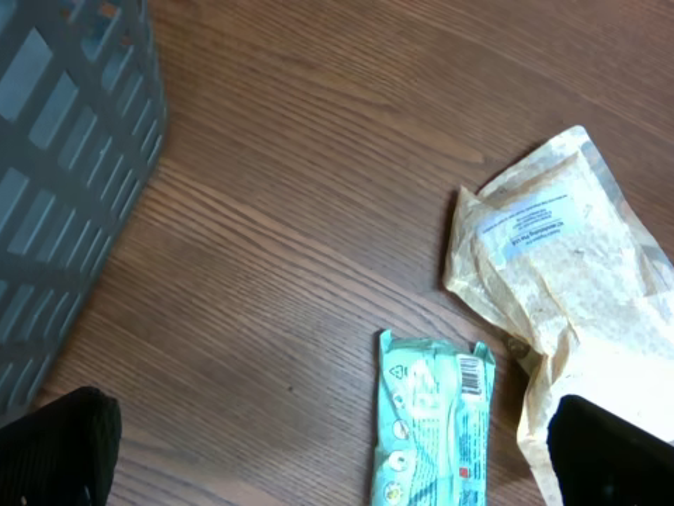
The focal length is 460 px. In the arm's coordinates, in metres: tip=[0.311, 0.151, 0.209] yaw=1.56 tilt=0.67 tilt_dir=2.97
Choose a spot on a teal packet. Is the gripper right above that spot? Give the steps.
Teal packet: at (434, 391)
Spot straight below the gripper: (287, 368)
Gap right in the image ~ 0.093 m
Gap up in the image ~ -0.013 m
Image right, in the arm's axes = (cos(yaw), sin(yaw)) = (cos(1.56), sin(1.56)) = (0.011, 1.000)
Image up, in the arm's axes = (-sin(yaw), cos(yaw)) = (-1.000, 0.011)
Move = gap right * image right + gap up * image up = 0.093 * (0.011, 1.000) + (-0.013) * (-1.000, 0.011) = (0.014, 0.093) m
Goal = tip + move = (0.311, 0.151) + (0.014, 0.093) = (0.325, 0.244) m
Distance to move = sqrt(0.014**2 + 0.093**2) = 0.094 m
Lined up (within 0.02 m)? 0.094 >= 0.02, so no
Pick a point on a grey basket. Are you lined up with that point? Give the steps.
Grey basket: at (23, 96)
Spot straight below the gripper: (287, 368)
Gap right in the image ~ -0.090 m
Gap up in the image ~ 0.089 m
Image right, in the arm's axes = (cos(yaw), sin(yaw)) = (cos(1.56), sin(1.56)) = (0.011, 1.000)
Image up, in the arm's axes = (-sin(yaw), cos(yaw)) = (-1.000, 0.011)
Move = gap right * image right + gap up * image up = -0.090 * (0.011, 1.000) + 0.089 * (-1.000, 0.011) = (-0.090, -0.089) m
Goal = tip + move = (0.311, 0.151) + (-0.090, -0.089) = (0.221, 0.062) m
Distance to move = sqrt((-0.090)**2 + (-0.089)**2) = 0.127 m
Lined up (within 0.02 m)? 0.127 >= 0.02, so no
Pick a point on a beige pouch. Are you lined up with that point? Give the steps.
Beige pouch: at (559, 269)
Spot straight below the gripper: (287, 368)
Gap right in the image ~ 0.169 m
Gap up in the image ~ 0.064 m
Image right, in the arm's axes = (cos(yaw), sin(yaw)) = (cos(1.56), sin(1.56)) = (0.011, 1.000)
Image up, in the arm's axes = (-sin(yaw), cos(yaw)) = (-1.000, 0.011)
Move = gap right * image right + gap up * image up = 0.169 * (0.011, 1.000) + 0.064 * (-1.000, 0.011) = (-0.062, 0.170) m
Goal = tip + move = (0.311, 0.151) + (-0.062, 0.170) = (0.249, 0.321) m
Distance to move = sqrt((-0.062)**2 + 0.170**2) = 0.181 m
Lined up (within 0.02 m)? 0.181 >= 0.02, so no
